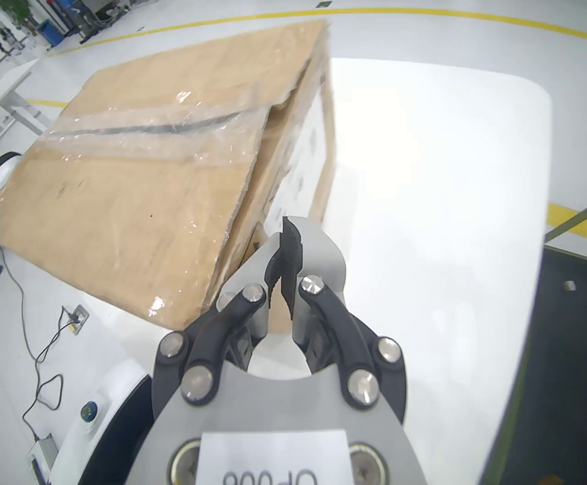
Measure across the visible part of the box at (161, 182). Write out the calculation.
Actual size: about 25.9 cm
Edges: (49, 272), (327, 52)
Size in pixels = sqrt((327 - 49)^2 + (272 - 52)^2) = 355 px
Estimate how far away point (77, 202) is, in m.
0.15
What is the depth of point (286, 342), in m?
0.23
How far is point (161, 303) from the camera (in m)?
0.10
